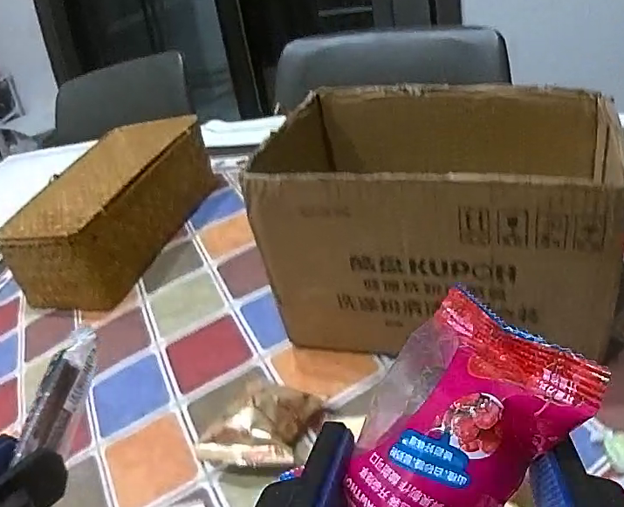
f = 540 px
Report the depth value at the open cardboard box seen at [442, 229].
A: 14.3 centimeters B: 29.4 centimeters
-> B
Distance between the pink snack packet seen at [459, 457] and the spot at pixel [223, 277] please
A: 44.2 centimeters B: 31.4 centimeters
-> A
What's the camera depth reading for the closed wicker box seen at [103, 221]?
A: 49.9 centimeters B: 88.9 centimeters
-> A
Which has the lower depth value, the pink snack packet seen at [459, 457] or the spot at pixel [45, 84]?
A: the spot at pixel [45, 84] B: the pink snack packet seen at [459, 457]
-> B
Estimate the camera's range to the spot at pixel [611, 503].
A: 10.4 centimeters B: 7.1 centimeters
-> B
